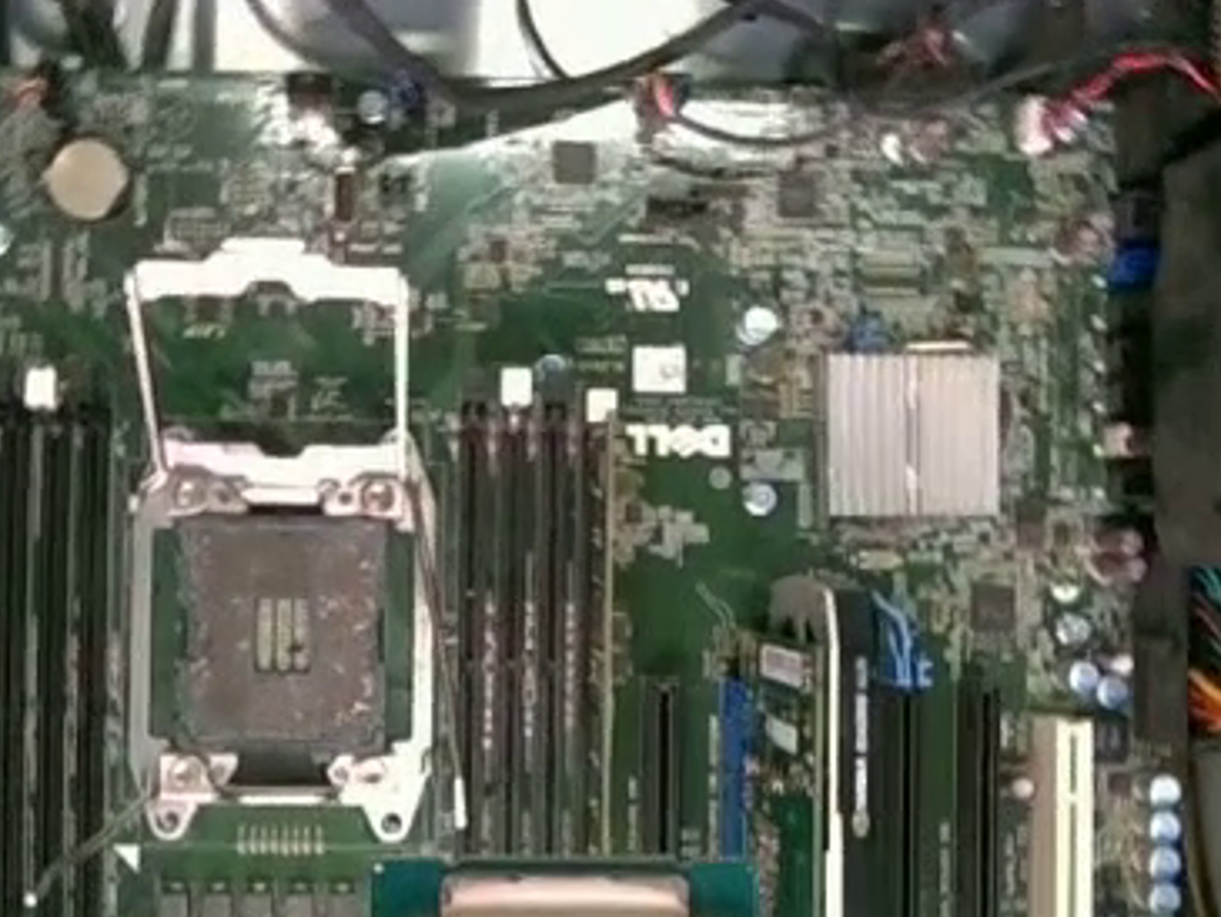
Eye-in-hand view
Operator: Would the NumPy slice img[:, :img.shape[1] // 2] include the finned silver heatsink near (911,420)?
(1) yes (2) no
Robot: (2) no
Operator: Between the finned silver heatsink and the image centre, which has the smaller pixel x-coordinate, the centre or the object?
(1) the centre (2) the object
Robot: (1) the centre
